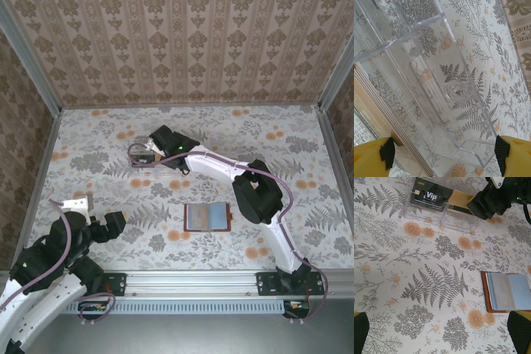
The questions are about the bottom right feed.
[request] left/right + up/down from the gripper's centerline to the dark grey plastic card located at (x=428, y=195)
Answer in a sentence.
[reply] To center the dark grey plastic card located at (x=428, y=195) on the tool axis, the gripper moves 0.7 inches to the left and 2.9 inches up.
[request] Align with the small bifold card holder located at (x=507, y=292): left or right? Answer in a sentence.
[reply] With the gripper as reference, the small bifold card holder located at (x=507, y=292) sits to the right.
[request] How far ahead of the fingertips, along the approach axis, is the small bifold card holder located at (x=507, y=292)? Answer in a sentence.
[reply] Along where the gripper points, the separation between its tips and the small bifold card holder located at (x=507, y=292) is 9.1 inches.
